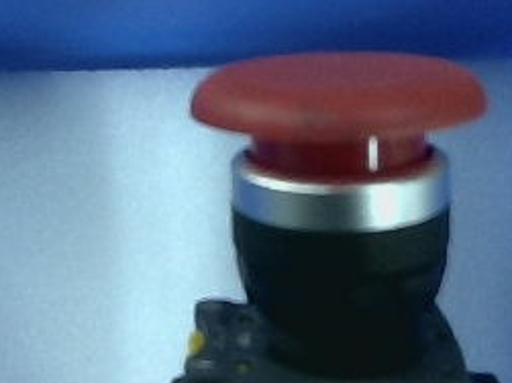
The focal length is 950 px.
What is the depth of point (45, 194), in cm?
22.0
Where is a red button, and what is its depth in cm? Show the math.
Pixel: (333, 113)
Edge pixels: (196, 116), (476, 116)
Size in pixels = 476 - 196 = 280 px
Real size ~ 4.2 cm
Depth = focal length * real size / size in pixels = 950 * 4.2 / 280 = 14.2 cm
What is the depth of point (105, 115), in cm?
22.0
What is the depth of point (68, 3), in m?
0.192
